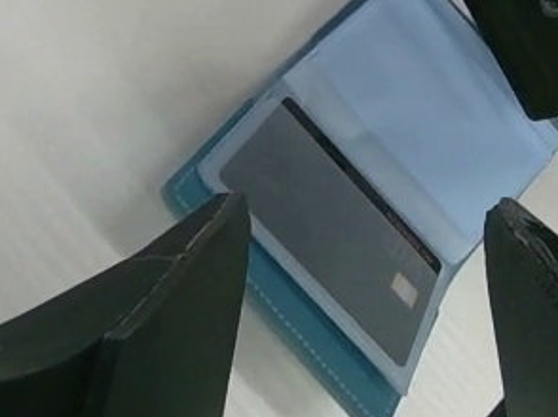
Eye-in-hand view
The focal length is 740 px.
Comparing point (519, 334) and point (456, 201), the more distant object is point (456, 201).
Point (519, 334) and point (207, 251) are 2.0 inches apart.
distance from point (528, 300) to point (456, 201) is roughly 6.9 inches
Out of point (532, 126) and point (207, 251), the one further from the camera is point (532, 126).
